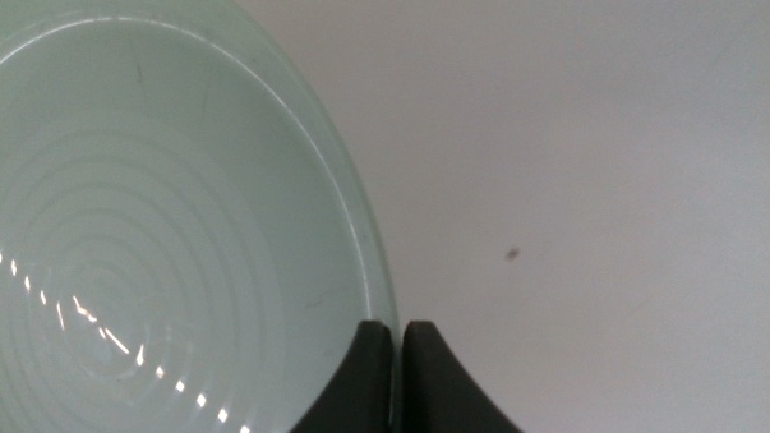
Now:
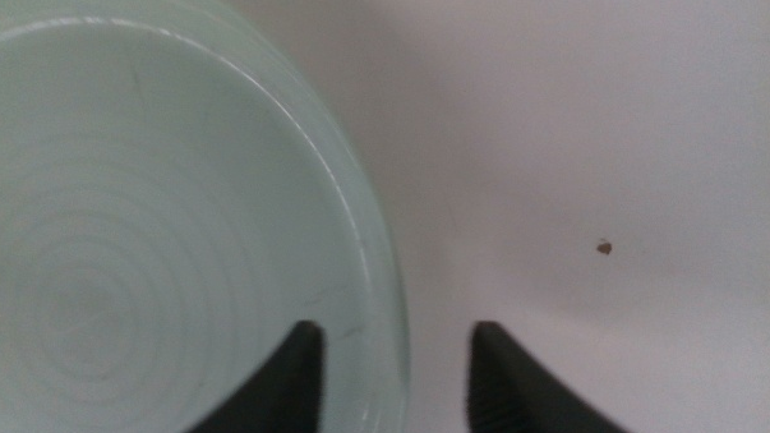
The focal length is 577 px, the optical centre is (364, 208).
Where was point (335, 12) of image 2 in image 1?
[336, 65]
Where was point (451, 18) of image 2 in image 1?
[424, 71]
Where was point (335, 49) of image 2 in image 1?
[336, 93]
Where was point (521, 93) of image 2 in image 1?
[477, 128]
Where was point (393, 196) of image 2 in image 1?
[382, 205]
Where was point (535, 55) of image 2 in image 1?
[487, 99]
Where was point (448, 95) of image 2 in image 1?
[423, 129]
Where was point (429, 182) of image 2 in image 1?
[409, 195]
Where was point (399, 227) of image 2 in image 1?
[386, 230]
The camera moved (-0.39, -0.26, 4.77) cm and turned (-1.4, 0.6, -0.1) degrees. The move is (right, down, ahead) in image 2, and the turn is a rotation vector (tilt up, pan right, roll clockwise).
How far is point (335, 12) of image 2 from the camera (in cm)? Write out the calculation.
In image 1: (336, 65)
Lens distortion: small
Corrected for the turn = (336, 65) rotated by (1.4, -0.6, 0.1) degrees = (330, 50)
Shift in y = 50 - 12 = 38 px
Pixels from centre = 50 - 208 = -158 px
Depth = (focal length · move down - pixels from centre · move ahead) / shift = (577 · (-0.26) - (-158) · 4.77) / 38 = (-150.02 - (-753.66)) / 38 = 603.64 / 38 = 15.9 cm
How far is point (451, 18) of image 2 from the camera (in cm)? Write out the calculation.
In image 1: (424, 71)
Lens distortion: small
Corrected for the turn = (424, 71) rotated by (1.4, -0.6, 0.1) degrees = (418, 56)
Shift in y = 56 - 18 = 38 px
Pixels from centre = 56 - 208 = -152 px
Depth = (focal length · move down - pixels from centre · move ahead) / shift = (577 · (-0.26) - (-152) · 4.77) / 38 = (-150.02 - (-725.04)) / 38 = 575.02 / 38 = 15.1 cm
